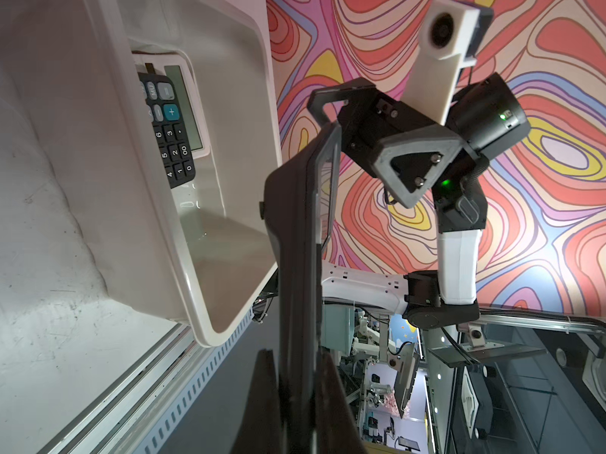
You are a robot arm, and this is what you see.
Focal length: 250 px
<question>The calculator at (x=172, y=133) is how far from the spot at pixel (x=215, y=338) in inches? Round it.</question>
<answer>9 inches</answer>
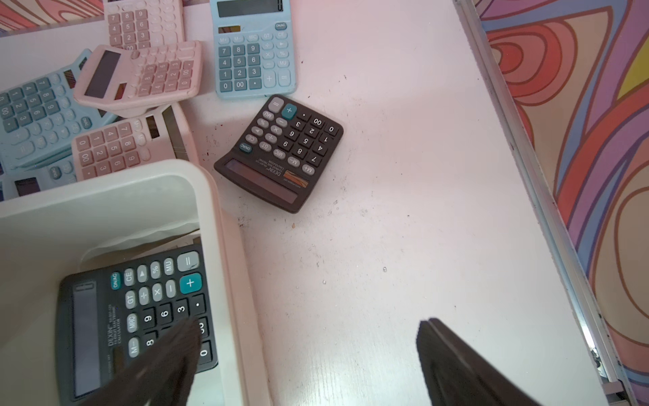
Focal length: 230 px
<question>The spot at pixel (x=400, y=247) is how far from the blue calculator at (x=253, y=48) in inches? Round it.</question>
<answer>13 inches</answer>
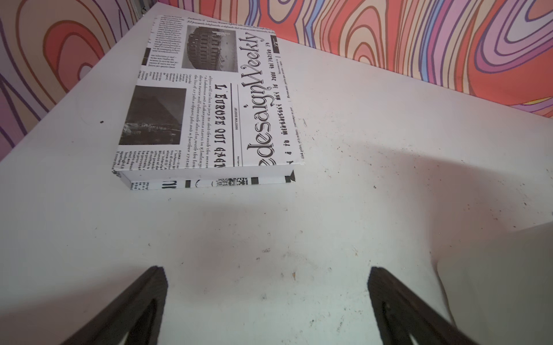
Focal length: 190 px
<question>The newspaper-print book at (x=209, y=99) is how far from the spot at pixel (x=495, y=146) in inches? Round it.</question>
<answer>21 inches</answer>
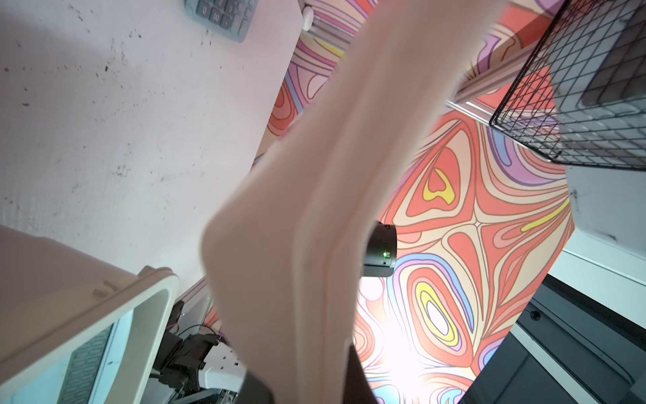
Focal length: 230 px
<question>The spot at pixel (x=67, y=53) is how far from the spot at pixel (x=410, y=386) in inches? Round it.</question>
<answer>42 inches</answer>
